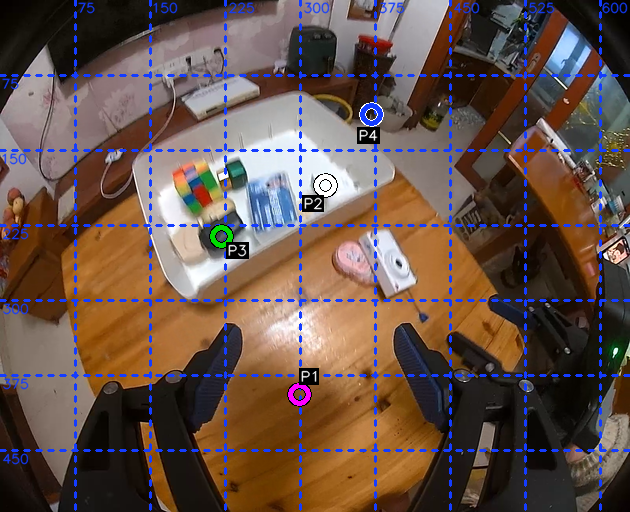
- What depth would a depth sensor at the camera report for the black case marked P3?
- 268 millimeters
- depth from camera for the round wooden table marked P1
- 249 millimeters
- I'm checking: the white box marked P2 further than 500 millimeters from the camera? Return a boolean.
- False
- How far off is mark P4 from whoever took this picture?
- 1364 millimeters
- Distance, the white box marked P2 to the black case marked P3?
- 157 millimeters
